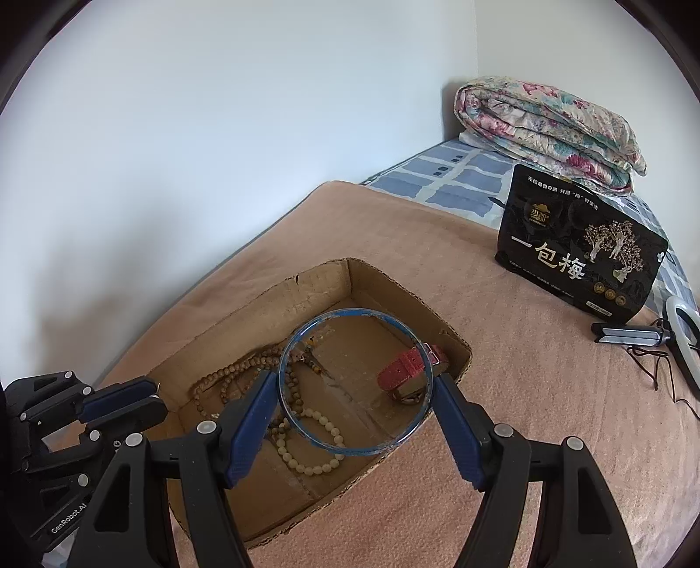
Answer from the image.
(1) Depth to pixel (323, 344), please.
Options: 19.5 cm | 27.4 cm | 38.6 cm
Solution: 27.4 cm
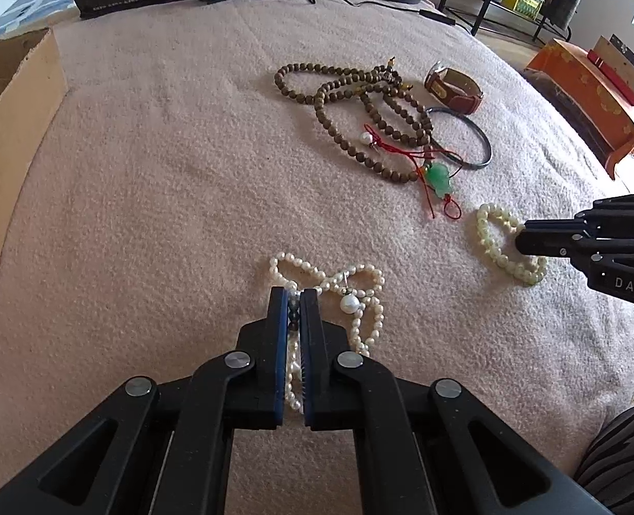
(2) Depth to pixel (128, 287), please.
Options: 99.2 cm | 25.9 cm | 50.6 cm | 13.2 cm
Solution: 13.2 cm
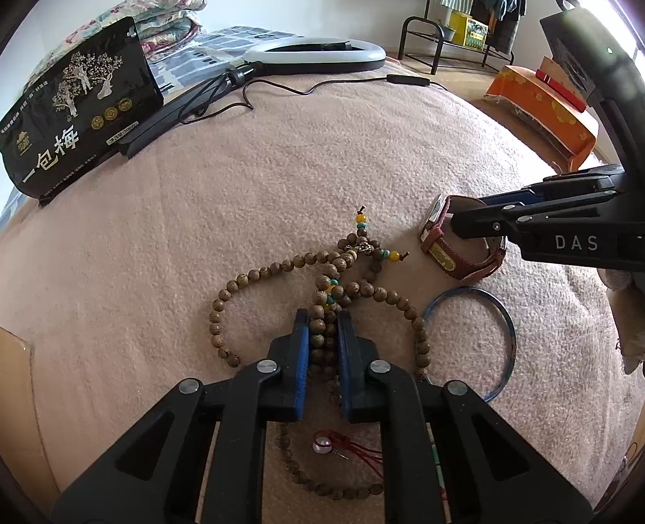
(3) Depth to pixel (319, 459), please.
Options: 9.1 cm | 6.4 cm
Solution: 9.1 cm
